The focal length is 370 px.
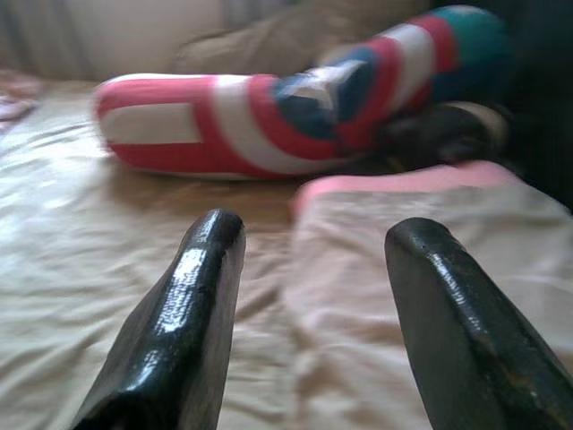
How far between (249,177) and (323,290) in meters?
0.404

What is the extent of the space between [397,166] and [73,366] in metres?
0.631

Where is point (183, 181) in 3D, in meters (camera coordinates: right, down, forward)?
(-0.228, -0.071, 0.771)

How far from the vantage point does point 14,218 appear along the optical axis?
2.125 feet

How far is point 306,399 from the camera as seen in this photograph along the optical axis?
1.044 ft

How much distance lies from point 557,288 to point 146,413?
1.396ft

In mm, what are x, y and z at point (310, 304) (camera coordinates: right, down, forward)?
(23, 95, 377)

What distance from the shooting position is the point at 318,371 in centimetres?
31.3

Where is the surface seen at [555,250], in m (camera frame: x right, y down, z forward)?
(0.304, 0.041, 0.402)

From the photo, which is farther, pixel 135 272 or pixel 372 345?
pixel 135 272

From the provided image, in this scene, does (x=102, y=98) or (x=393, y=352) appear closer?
(x=393, y=352)

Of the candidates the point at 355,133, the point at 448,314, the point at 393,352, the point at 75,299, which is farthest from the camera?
the point at 355,133

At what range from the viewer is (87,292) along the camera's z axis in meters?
0.508

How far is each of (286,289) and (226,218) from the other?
13.87 inches

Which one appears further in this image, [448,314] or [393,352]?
[393,352]

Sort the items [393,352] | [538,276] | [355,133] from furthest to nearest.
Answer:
[355,133]
[538,276]
[393,352]

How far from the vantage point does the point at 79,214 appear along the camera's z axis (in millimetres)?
665

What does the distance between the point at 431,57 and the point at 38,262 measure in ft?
2.510

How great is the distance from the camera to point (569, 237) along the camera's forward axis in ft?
1.361

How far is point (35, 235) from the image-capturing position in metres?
0.610

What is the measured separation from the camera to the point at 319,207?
0.530m

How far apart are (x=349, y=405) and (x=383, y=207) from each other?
0.295 metres

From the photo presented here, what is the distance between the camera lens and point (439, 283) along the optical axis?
7.2cm
